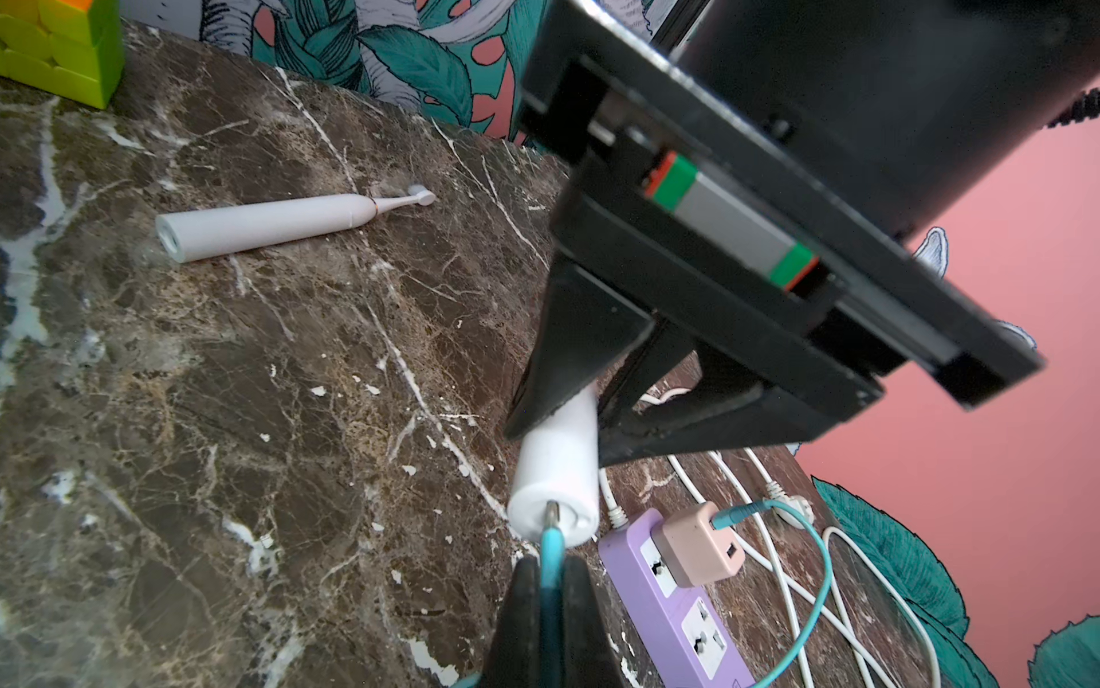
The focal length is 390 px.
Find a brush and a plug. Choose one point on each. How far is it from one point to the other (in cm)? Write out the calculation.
Brush: at (556, 476), depth ≈ 10.0 cm
Plug: at (552, 550), depth ≈ 9.0 cm
Difference across the image ≈ 1.3 cm
Depth difference = 10.0 - 9.0 = 1.0 cm
Straight-line distance = √(difference across the image² + depth difference²) = √(1.3² + 1.0²) = 1.6 cm
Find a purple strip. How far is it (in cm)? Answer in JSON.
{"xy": [672, 602], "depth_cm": 26.0}
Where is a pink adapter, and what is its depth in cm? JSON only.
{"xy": [699, 546], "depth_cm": 25.1}
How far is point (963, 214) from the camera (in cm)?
46.3
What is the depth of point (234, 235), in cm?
23.1
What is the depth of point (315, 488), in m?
0.202
